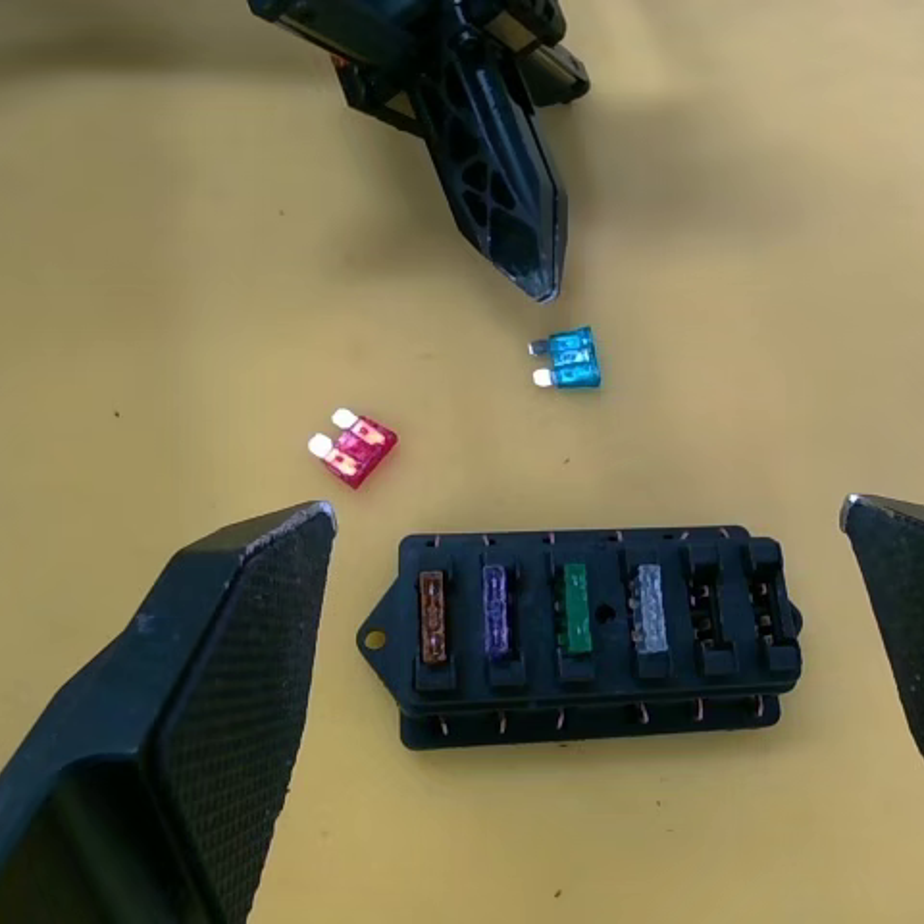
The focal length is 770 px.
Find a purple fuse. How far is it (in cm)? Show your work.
Position in the image: (491, 576)
Endpoints: (493, 564), (498, 659)
Span in pixels = √((498 - 493)² + (659 - 564)²) = 95 px
Physical span ≈ 2.0 cm
Depth = focal length · physical span / span in pixels = 770 · 2.0 / 95 = 16.2 cm
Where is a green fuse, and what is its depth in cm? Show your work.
Position in the image: (576, 620)
Endpoints: (575, 564), (575, 653)
Span in pixels = 653 - 564 = 89 px
Physical span ≈ 1.9 cm
Depth = focal length · physical span / span in pixels = 770 · 1.9 / 89 = 16.4 cm
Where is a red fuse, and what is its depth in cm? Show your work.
Position in the image: (366, 441)
Endpoints: (329, 469), (372, 420)
Span in pixels = √((372 - 329)² + (469 - 420)²) = 65 px
Physical span ≈ 1.7 cm
Depth = focal length · physical span / span in pixels = 770 · 1.7 / 65 = 20.1 cm
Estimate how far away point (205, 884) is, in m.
0.065
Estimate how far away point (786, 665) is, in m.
0.165
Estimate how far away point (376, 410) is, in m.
0.214
